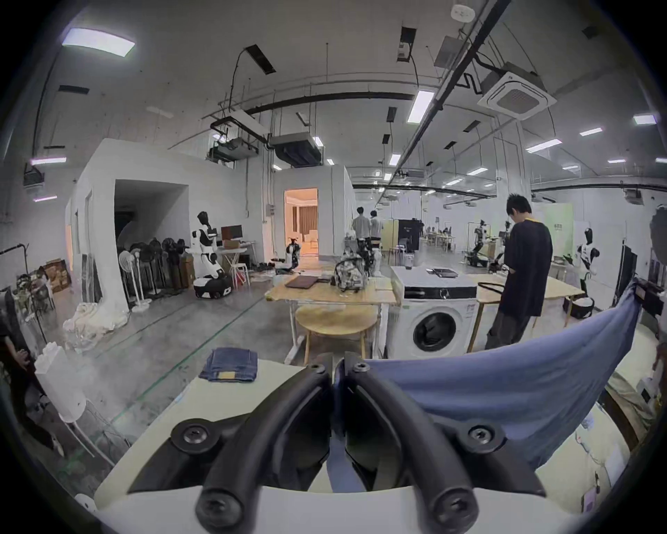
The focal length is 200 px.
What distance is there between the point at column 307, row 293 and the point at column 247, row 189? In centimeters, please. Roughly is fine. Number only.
531
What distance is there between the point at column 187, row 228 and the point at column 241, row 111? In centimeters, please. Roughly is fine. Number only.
284
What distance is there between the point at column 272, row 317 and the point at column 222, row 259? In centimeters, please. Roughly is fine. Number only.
240
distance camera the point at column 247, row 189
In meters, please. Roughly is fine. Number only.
5.44
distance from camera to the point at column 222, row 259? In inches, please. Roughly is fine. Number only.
160
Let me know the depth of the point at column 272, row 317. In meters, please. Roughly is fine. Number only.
2.63
